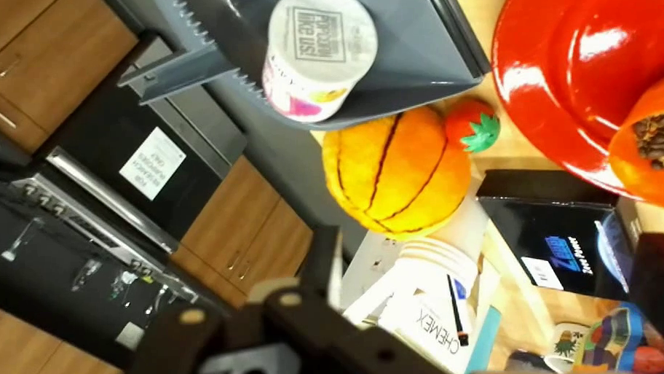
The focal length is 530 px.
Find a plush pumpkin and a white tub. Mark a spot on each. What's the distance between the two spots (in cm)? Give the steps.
Plush pumpkin: pixel (397, 176), depth ~ 44.3 cm
White tub: pixel (324, 36), depth ~ 38.3 cm
Gap across the image ~ 11.2 cm
Depth gap = 44.3 - 38.3 = 6.0 cm
Straight-line distance = sqrt(gap across the image**2 + depth gap**2) = sqrt(11.2**2 + 6.0**2) = 12.7 cm
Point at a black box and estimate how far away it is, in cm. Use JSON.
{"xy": [557, 233], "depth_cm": 51.2}
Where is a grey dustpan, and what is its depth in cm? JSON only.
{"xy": [404, 8], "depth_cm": 39.7}
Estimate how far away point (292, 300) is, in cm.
11.5
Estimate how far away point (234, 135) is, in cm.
249.9
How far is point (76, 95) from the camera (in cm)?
198.5
